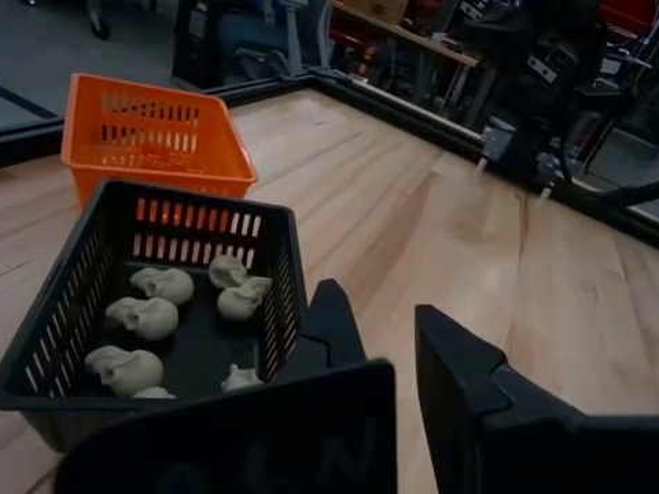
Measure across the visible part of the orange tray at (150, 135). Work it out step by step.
Physical size ≈ 12.3 cm
Edge pixels: (64, 140), (237, 131)
Apparent size = sqrt((237 - 64)^2 + (140 - 131)^2) = 173 px
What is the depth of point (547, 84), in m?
0.496
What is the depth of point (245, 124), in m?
0.530
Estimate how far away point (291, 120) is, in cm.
59.6
